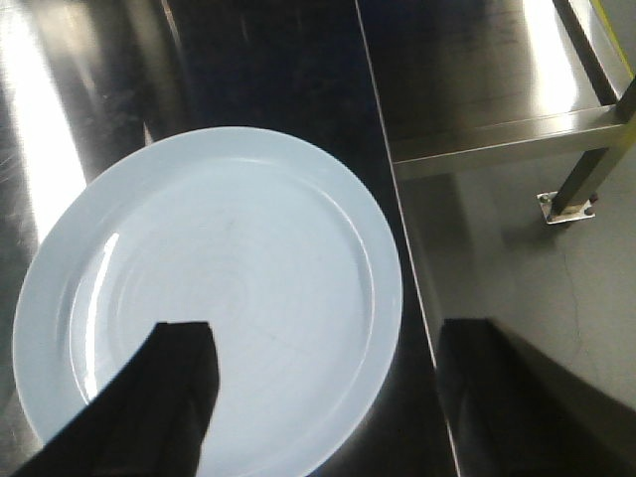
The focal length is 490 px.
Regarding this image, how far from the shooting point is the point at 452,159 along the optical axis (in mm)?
730

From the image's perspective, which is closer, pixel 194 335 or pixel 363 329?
pixel 194 335

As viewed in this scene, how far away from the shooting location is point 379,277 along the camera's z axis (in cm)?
23.6

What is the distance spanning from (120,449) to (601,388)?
41.44 inches

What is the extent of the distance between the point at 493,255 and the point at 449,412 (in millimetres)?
1018

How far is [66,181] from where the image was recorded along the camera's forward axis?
29.8cm

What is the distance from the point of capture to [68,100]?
0.328m

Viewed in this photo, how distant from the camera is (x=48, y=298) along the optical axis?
251 millimetres

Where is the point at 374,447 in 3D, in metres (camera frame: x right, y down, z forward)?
(0.023, 0.098, 0.218)

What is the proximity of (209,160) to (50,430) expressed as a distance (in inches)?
5.90

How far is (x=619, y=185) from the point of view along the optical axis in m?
1.094

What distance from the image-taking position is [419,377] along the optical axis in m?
0.227

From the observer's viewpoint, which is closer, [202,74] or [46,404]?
[46,404]

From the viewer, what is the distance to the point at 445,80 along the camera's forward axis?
812 mm

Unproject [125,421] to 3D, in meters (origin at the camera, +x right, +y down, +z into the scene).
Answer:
(-0.030, 0.031, 0.077)

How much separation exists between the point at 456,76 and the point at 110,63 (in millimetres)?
611

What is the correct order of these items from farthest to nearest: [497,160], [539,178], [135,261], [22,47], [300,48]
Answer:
[539,178]
[497,160]
[22,47]
[300,48]
[135,261]

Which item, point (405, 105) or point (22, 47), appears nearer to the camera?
point (22, 47)

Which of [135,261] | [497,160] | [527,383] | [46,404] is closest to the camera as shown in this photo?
[527,383]

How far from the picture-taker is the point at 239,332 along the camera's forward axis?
24.2cm

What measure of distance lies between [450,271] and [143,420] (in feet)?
3.382

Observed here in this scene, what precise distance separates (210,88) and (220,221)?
0.319 ft

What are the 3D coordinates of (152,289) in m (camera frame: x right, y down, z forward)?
(-0.087, 0.035, 0.258)
